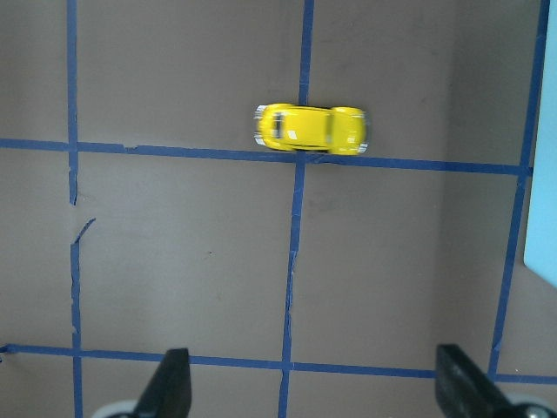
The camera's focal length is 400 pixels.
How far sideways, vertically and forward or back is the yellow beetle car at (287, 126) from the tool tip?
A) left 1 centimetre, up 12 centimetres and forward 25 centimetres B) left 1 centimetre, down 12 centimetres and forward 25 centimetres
A

